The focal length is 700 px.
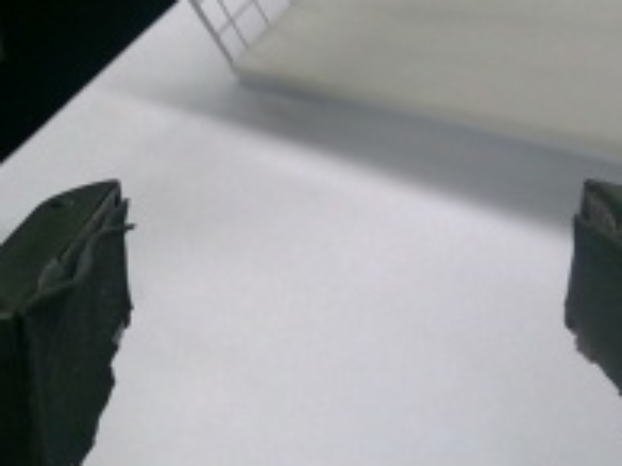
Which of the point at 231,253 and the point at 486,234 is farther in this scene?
the point at 231,253

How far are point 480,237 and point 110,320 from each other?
0.766ft

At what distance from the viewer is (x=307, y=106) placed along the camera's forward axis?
42.0cm

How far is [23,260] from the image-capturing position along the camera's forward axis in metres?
0.078

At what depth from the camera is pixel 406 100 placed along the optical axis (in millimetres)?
362

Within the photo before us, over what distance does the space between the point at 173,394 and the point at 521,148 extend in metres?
0.197

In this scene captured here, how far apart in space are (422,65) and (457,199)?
9.2 centimetres

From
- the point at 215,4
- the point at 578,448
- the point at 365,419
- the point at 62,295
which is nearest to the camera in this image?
the point at 62,295

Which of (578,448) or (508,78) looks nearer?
(578,448)

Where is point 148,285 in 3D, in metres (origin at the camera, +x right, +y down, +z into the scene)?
(-0.089, 0.028, 0.379)

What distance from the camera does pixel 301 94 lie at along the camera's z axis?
42.9 cm

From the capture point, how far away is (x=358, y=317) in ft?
1.000

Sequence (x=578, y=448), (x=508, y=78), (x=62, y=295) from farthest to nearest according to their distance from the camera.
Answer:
1. (x=508, y=78)
2. (x=578, y=448)
3. (x=62, y=295)

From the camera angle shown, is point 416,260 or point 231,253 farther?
point 231,253

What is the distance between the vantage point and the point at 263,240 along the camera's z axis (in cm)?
36.3

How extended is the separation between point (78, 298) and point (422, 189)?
0.268 meters

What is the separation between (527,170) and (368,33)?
152mm

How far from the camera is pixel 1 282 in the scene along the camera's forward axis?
73 mm

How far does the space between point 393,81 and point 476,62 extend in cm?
4.6

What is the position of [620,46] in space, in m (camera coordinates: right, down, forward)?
(0.142, -0.086, 0.316)

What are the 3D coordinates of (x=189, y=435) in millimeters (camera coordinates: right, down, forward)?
(-53, 87, 304)

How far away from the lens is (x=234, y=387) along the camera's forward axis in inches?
12.22

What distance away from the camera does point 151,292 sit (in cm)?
37.4
